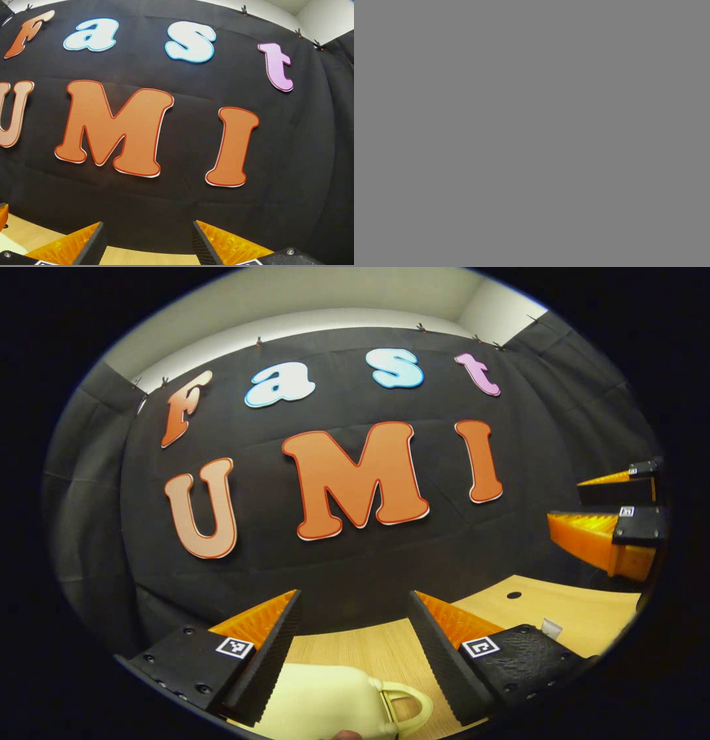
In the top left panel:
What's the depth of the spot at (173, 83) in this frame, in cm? 58.4 cm.
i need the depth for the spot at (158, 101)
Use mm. 560 mm.
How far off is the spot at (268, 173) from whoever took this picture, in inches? 24.1 in.
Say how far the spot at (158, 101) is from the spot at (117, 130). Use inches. 6.4 in.
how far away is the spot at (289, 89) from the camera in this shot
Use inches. 26.3 in.
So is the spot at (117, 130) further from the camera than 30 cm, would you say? Yes.
